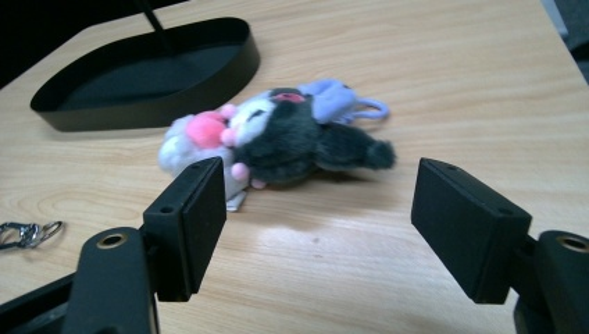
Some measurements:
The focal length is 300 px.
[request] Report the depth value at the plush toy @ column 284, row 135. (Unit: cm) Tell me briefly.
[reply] Close to 16 cm.
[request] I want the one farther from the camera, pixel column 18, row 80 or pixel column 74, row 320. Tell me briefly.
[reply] Pixel column 18, row 80, by depth.
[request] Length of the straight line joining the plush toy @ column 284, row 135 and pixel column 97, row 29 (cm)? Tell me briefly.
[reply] Close to 70 cm.
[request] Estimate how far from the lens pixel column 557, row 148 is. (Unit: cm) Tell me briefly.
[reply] Roughly 16 cm from the viewpoint.
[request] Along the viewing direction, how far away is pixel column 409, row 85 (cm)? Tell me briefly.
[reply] I'd estimate 22 cm.
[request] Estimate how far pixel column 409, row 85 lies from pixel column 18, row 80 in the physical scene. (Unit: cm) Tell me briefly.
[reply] Straight line: 70 cm.
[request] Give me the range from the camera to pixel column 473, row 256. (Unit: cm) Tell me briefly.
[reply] Roughly 7 cm from the viewpoint.
